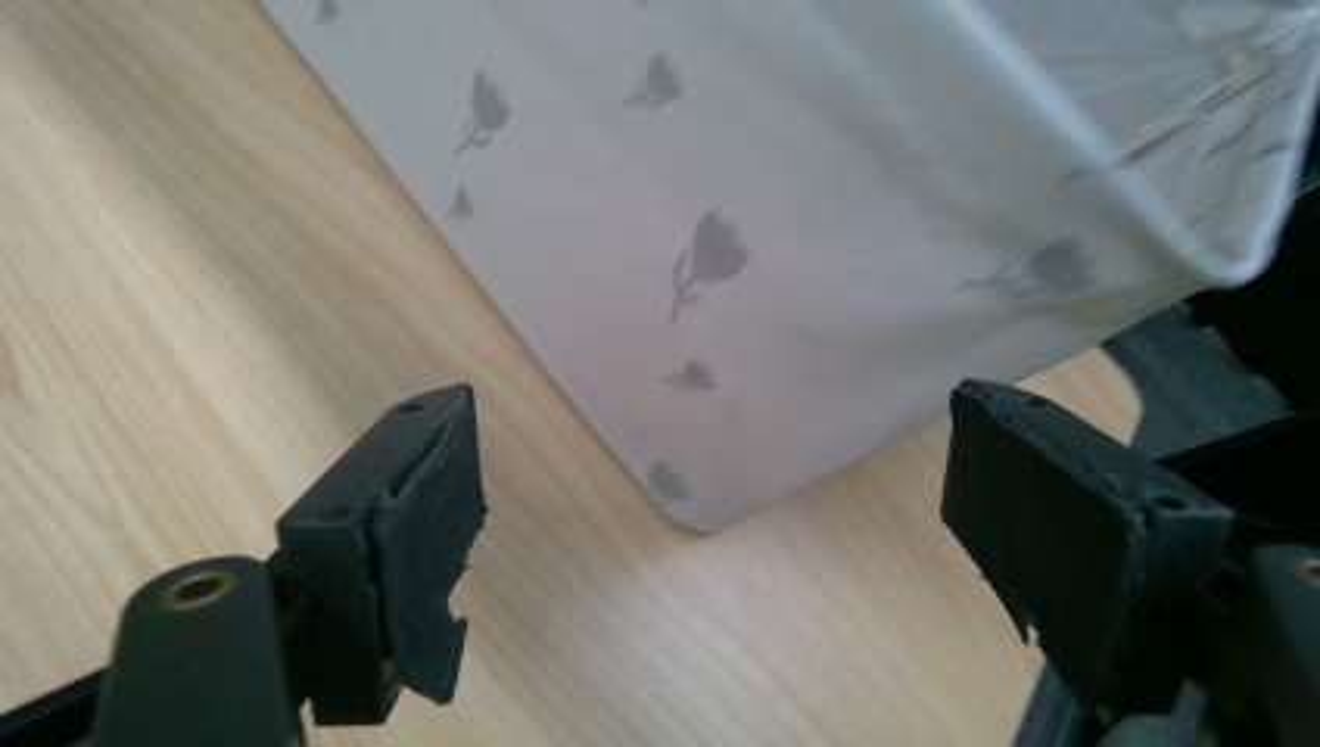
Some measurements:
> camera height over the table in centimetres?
24.3
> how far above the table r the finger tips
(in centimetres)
15.2
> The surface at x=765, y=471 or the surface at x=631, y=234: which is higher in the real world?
surface at x=631, y=234
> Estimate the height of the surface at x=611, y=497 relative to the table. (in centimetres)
0.0
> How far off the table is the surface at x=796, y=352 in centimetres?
11.2
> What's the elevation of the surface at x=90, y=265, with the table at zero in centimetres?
0.0
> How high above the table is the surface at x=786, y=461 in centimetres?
7.6
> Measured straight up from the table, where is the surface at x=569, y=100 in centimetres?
11.2
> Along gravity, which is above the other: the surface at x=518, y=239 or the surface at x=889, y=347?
surface at x=889, y=347
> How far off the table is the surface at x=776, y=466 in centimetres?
7.1
